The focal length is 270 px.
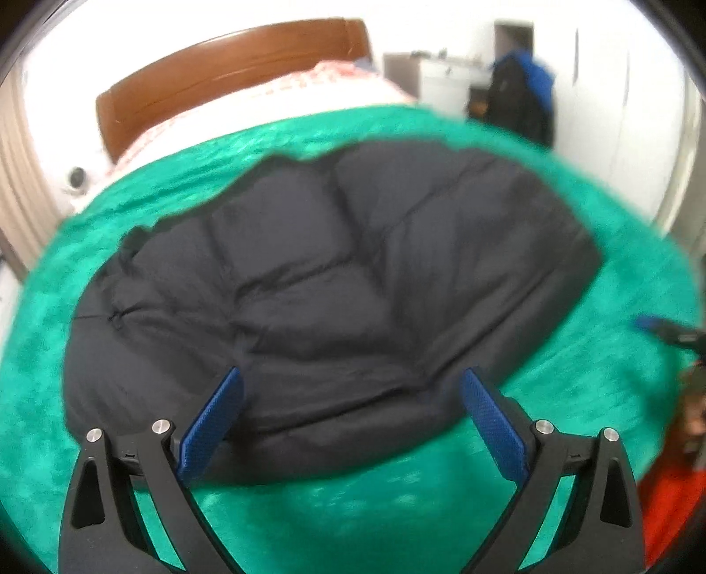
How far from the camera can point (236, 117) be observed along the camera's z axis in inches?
40.38

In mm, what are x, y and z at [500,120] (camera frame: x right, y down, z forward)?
(934, -1043, 1234)

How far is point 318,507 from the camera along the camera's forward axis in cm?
11.1

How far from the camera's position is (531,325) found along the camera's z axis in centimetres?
15.6

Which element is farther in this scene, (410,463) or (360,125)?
(360,125)

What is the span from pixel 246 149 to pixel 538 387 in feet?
2.57

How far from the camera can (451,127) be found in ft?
2.02

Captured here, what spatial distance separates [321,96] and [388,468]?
148.1cm

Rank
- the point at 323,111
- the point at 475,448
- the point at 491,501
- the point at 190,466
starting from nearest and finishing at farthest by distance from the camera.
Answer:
the point at 190,466
the point at 491,501
the point at 475,448
the point at 323,111

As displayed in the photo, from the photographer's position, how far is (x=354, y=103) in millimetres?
1003

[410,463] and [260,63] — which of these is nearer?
[410,463]

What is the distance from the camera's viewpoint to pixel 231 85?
3.865 feet

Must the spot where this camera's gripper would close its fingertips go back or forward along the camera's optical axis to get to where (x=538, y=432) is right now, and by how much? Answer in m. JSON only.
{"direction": "back", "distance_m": 0.066}

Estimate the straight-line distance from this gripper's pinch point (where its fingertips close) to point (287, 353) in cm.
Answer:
4.4

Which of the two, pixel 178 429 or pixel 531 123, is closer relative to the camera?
pixel 178 429

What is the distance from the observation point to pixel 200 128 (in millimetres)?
988

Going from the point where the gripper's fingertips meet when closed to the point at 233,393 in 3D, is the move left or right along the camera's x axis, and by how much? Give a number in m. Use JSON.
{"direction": "left", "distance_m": 0.044}

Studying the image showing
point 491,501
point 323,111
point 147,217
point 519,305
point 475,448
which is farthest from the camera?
point 323,111

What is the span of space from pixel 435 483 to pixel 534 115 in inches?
75.91

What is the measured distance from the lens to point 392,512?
105 mm

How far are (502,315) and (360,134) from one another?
60.5 centimetres

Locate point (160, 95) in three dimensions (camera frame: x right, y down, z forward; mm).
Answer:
(-1153, -1203, 1038)

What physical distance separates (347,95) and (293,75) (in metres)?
0.44

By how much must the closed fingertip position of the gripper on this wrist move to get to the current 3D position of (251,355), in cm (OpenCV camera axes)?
(-5.9, 0.5, 2.5)

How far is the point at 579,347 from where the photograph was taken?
0.16 metres

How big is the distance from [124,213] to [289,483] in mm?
700

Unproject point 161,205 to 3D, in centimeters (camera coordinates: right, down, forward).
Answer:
(-40.4, -18.4, 46.9)
